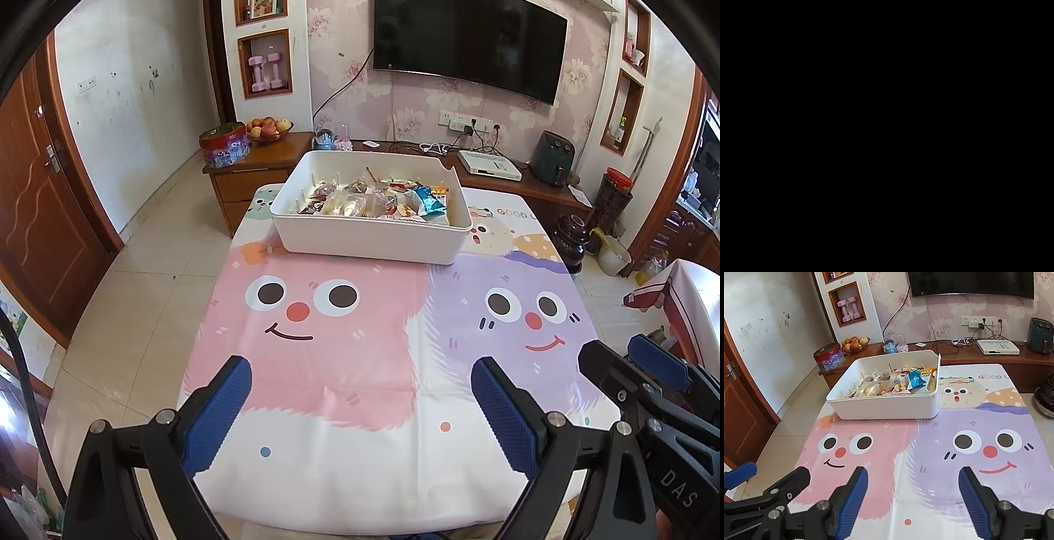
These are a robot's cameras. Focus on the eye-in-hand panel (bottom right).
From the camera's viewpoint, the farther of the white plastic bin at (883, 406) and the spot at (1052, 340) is the spot at (1052, 340).
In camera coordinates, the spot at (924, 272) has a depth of 111.6 cm.
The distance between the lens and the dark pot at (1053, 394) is 90.2 cm.
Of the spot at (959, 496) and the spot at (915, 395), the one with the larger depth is the spot at (915, 395).
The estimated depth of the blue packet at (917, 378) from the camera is 46.0 cm.
